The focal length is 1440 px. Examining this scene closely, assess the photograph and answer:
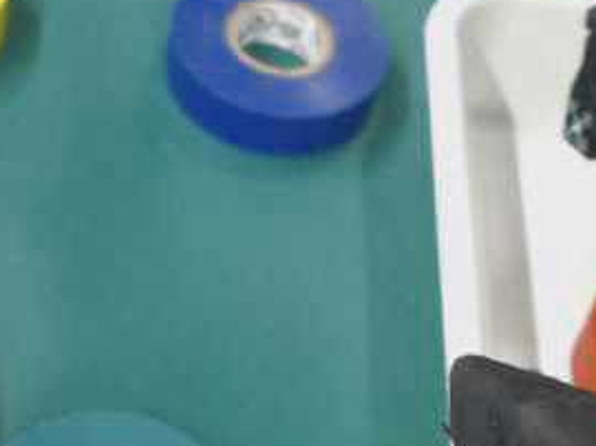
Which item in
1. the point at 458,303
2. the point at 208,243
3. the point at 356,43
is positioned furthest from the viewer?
the point at 356,43

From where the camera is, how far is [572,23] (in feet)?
1.60

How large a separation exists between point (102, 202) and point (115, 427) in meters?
0.09

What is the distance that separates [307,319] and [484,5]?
0.407 ft

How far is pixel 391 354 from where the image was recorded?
0.43m

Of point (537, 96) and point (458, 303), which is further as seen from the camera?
point (537, 96)

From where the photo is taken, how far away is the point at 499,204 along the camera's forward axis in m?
0.48

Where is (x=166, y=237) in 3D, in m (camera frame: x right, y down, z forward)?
(-0.040, 0.004, 0.440)

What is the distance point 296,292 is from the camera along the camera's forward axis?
437 mm

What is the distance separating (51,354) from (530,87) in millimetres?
196

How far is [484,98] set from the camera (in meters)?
0.49

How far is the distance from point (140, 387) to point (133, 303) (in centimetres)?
2.9

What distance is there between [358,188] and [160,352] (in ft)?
0.31

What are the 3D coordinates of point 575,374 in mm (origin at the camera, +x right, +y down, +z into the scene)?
(82, 45, 425)

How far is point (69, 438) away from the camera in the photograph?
37.3 centimetres

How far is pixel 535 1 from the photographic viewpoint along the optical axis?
48.3 cm

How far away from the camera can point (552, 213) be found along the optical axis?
1.574 feet

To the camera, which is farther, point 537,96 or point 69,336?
point 537,96

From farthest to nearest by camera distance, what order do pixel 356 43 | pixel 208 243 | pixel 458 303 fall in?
pixel 356 43 → pixel 208 243 → pixel 458 303

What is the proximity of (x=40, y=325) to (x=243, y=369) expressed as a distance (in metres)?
0.06

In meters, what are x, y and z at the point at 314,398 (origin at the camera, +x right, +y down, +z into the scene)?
(0.005, 0.051, 0.414)

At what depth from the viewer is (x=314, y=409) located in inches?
16.21

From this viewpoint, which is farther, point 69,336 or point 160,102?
point 160,102
